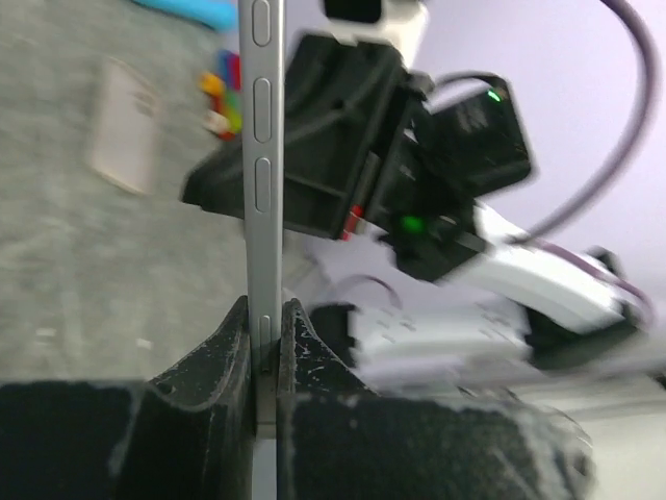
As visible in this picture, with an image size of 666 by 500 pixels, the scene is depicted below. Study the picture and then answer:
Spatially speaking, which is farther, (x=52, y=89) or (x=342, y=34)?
(x=52, y=89)

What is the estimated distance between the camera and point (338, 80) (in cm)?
22.2

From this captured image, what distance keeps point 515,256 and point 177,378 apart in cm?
36.3

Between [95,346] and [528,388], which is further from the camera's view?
[528,388]

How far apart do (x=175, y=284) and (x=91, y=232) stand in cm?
11.9

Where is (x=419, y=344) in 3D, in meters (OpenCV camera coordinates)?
(0.100, 0.110, 0.534)

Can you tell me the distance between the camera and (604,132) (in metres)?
0.692

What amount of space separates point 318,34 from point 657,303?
805 mm

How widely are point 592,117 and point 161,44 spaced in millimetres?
624

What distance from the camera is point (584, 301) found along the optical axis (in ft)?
1.422

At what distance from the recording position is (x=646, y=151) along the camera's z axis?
2.335 ft

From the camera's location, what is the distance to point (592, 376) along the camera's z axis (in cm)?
77.0

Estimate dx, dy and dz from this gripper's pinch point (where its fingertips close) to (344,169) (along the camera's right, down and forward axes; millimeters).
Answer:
(25, -59, 81)

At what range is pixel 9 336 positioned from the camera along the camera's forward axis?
32.4 centimetres

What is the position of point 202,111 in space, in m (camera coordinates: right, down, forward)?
(-0.191, -0.201, 0.641)

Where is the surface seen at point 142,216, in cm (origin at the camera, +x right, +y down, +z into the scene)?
(-21.3, -3.8, 48.2)

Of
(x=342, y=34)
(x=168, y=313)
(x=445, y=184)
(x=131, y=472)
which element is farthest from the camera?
(x=168, y=313)

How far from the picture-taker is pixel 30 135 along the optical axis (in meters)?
0.379

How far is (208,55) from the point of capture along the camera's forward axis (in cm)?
69.4

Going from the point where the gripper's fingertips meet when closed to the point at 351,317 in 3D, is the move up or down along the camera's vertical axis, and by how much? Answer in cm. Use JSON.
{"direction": "down", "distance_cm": 6.5}

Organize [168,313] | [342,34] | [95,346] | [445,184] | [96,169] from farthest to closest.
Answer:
[168,313], [96,169], [95,346], [445,184], [342,34]

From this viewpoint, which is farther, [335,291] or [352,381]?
[335,291]

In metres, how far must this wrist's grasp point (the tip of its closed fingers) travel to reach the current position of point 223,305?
0.451

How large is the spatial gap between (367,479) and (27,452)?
24mm

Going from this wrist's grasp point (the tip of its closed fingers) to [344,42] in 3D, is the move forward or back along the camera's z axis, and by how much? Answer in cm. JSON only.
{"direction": "forward", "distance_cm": 8.5}

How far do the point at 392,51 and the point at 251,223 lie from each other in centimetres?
15.7

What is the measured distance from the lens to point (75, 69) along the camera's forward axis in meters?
0.442
